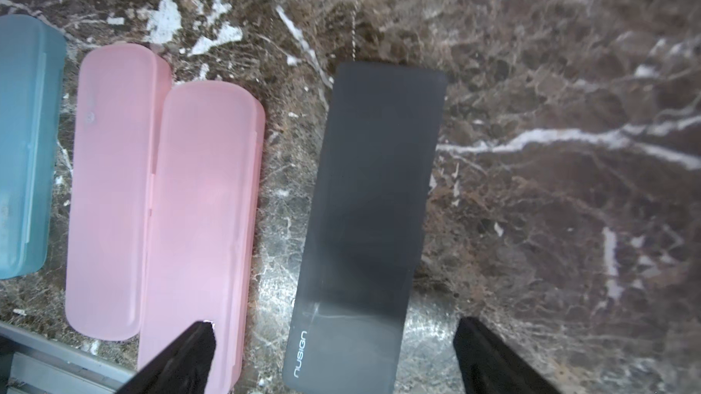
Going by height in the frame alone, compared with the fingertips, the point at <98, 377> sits lower.
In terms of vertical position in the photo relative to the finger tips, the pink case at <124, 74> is further up.
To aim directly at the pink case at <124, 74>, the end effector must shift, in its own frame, up.
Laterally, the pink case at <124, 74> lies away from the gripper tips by 163 mm to the left.
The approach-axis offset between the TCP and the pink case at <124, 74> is 155 mm.
